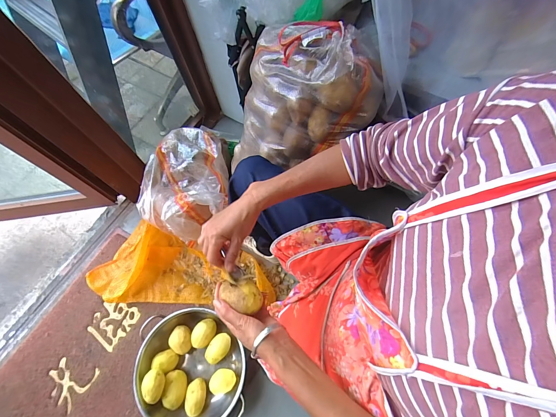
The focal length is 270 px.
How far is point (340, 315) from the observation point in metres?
0.400

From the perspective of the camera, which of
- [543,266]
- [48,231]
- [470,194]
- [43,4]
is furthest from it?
[48,231]

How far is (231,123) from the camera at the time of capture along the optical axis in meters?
1.184

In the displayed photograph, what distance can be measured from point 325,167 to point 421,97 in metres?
0.345

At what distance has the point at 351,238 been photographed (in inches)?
19.89

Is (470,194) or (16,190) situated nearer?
(470,194)

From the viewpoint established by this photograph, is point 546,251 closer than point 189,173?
Yes

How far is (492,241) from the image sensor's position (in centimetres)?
19.9

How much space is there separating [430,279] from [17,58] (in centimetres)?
86.6

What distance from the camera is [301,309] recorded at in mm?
567

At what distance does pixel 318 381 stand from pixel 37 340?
3.248ft

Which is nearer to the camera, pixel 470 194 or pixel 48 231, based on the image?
pixel 470 194

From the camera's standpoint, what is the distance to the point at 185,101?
4.508 ft

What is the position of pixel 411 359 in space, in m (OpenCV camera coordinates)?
(0.113, 0.128, 0.228)

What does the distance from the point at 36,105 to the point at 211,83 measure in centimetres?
55.5

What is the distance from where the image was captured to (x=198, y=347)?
80.6 centimetres

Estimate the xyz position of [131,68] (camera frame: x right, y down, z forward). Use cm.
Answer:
(-79.7, -76.1, 147.2)

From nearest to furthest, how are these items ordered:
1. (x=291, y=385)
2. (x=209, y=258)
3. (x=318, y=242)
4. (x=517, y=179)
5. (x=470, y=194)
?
(x=517, y=179), (x=470, y=194), (x=291, y=385), (x=209, y=258), (x=318, y=242)

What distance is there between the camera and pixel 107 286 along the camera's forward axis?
2.880ft

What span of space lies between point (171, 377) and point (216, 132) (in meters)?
0.871

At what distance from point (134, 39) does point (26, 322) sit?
3.484 feet

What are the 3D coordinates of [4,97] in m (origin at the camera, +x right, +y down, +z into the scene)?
(-0.607, -0.246, 0.601)

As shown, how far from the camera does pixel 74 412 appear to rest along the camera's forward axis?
0.789 m
